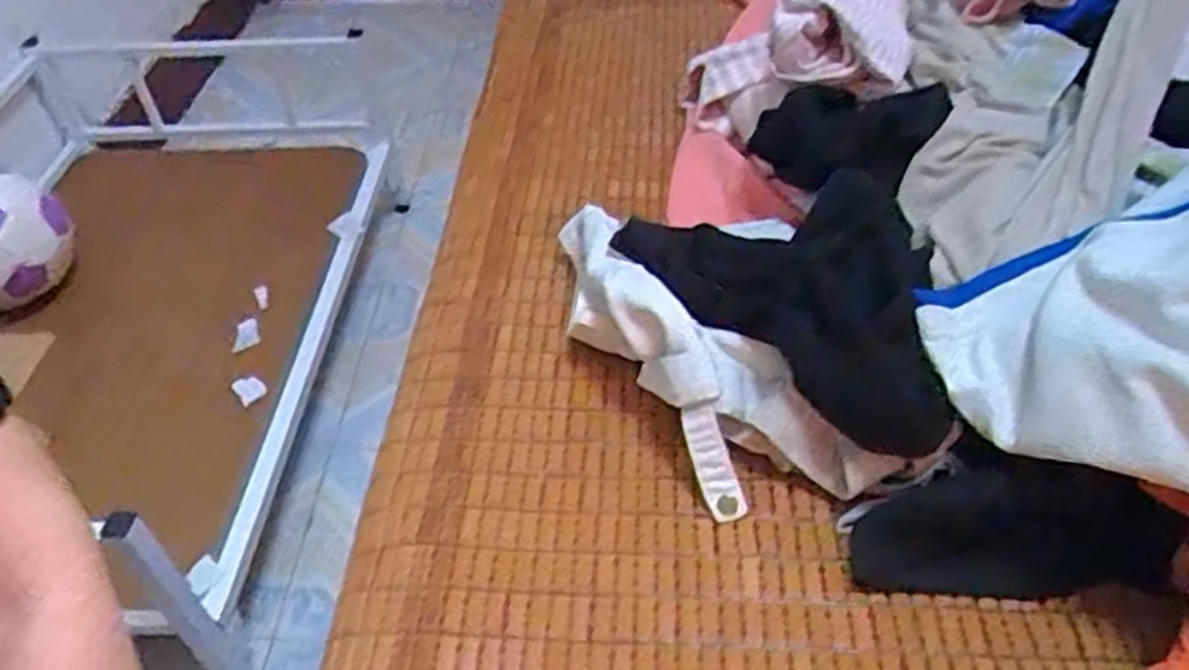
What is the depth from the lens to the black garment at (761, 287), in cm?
71.0
